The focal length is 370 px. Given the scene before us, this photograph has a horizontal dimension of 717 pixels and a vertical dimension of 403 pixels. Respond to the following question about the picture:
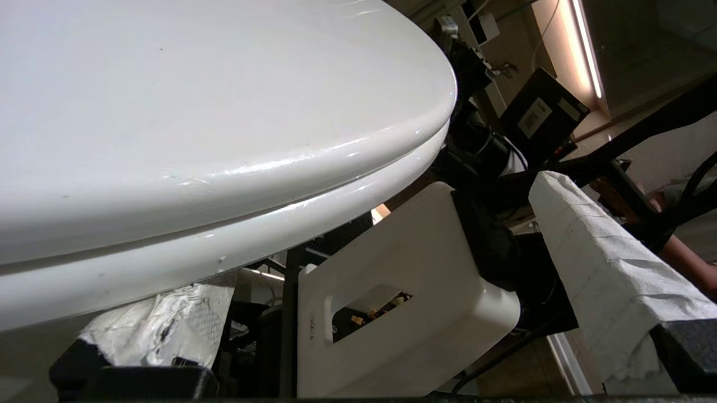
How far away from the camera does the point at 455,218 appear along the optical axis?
32.7 cm

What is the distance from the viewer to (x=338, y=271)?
429 mm

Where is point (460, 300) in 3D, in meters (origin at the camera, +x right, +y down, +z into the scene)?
(0.081, 0.074, 0.288)

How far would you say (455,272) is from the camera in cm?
30.4

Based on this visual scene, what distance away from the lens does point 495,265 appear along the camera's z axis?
11.07 inches

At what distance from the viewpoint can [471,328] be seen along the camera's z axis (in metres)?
0.28

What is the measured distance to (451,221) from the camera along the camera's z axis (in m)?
0.33

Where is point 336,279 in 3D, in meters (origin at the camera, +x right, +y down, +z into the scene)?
(-0.027, 0.084, 0.427)

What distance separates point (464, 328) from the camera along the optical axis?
0.28 metres

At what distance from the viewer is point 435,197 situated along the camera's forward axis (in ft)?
1.15

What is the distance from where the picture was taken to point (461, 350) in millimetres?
301
